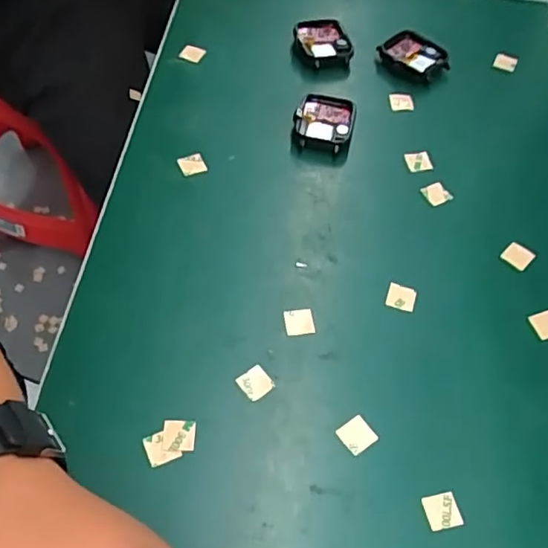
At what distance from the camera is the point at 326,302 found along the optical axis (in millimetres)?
319

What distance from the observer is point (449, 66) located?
0.436 m

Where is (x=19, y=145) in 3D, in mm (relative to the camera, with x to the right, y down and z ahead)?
(-564, -282, 1282)

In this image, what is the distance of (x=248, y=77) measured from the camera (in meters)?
0.417

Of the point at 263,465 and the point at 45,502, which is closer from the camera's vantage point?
the point at 45,502

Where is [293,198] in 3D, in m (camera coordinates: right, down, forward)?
(0.012, -0.045, 0.357)

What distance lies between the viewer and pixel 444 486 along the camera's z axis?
26.4 cm

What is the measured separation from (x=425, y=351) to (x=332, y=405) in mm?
62

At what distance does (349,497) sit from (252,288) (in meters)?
0.124

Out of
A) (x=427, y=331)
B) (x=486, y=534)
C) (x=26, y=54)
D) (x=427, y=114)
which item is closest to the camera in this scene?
(x=486, y=534)

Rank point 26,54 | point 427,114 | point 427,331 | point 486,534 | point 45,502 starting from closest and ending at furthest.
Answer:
point 45,502 < point 486,534 < point 427,331 < point 427,114 < point 26,54

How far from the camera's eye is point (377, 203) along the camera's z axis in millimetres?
368

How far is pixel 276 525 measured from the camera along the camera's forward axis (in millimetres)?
248

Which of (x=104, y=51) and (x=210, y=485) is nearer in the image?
(x=210, y=485)

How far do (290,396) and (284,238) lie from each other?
0.100 m

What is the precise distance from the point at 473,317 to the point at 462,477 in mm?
93

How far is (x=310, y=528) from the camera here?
0.813 ft

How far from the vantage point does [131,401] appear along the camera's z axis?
10.82 inches

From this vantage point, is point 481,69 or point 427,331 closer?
point 427,331

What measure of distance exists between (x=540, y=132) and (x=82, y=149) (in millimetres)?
598

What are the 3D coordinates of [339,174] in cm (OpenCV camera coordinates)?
(4.2, -6.3, 37.7)

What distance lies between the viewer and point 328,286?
32.6 centimetres

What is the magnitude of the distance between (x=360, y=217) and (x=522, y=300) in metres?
0.106
